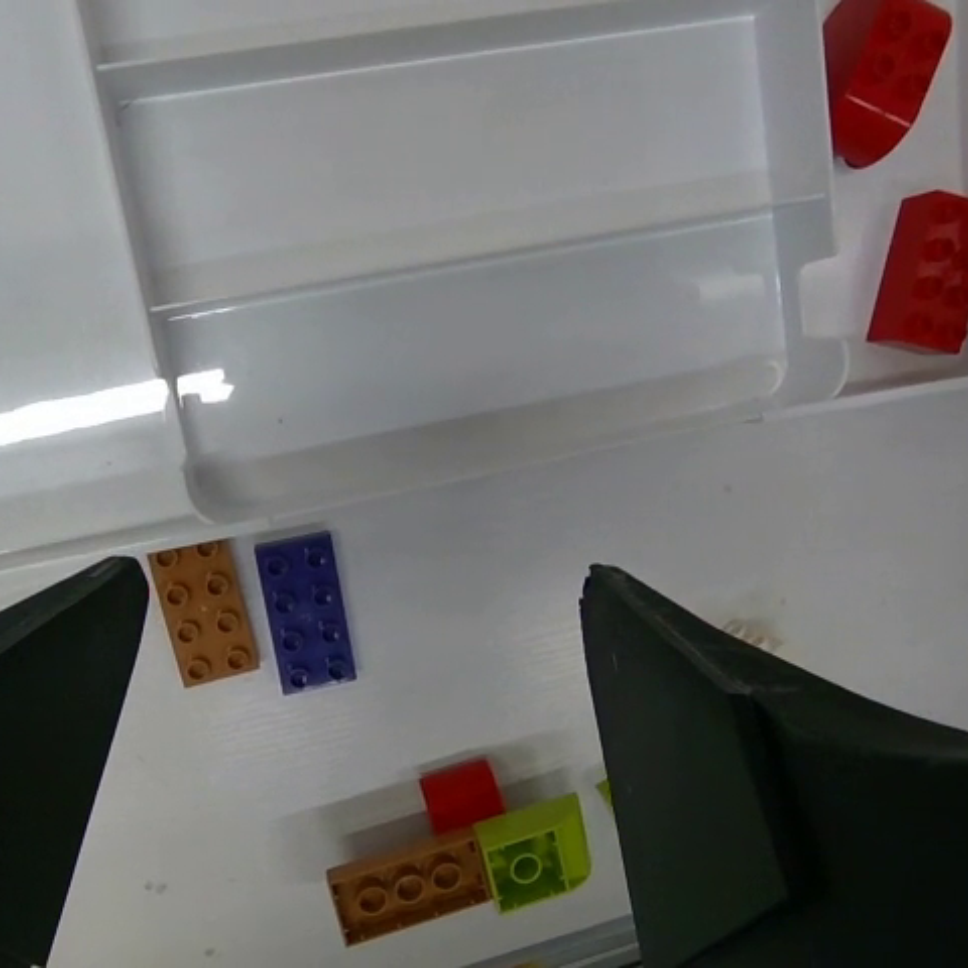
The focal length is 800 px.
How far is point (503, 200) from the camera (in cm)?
31.7
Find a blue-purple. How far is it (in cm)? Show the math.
Position in the image: (305, 612)
Opposite edges: (291, 536), (321, 686)
Size in pixels = √((321 - 291)² + (686 - 536)²) = 153 px
Actual size ≈ 6.5 cm
Depth = focal length × actual size / size in pixels = 800 × 6.5 / 153 = 34.0 cm
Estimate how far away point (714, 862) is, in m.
0.087
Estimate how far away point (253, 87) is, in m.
0.297
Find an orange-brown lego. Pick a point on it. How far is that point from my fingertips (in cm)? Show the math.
Where the fingertips would meet: at (352, 580), depth ≈ 14.9 cm
Orange-brown lego: at (406, 896), depth ≈ 33.0 cm
Forward = object depth - fingertip depth = 33.0 - 14.9 = 18.1 cm
Right of the fingertips ≈ 1.5 cm
Down from the fingertips ≈ 15.3 cm
Total distance = √(forward² + right² + down²) = √(18.1² + 1.5² + 15.3²) = 23.7 cm
